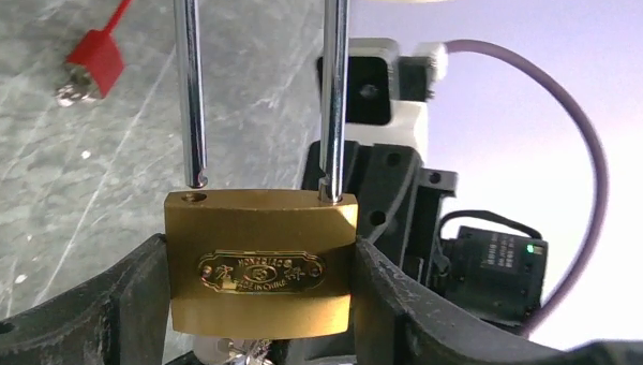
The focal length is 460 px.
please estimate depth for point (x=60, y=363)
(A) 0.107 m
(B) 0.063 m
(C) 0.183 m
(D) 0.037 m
(B)
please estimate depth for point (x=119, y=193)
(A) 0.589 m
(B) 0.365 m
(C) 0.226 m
(B)
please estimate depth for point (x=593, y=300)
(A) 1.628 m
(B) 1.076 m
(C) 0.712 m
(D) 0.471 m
(C)
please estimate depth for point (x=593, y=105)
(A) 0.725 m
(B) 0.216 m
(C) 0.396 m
(A)
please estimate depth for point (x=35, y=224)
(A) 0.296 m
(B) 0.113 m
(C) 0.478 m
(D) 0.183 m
(A)
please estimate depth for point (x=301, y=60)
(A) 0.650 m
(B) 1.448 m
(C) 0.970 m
(A)
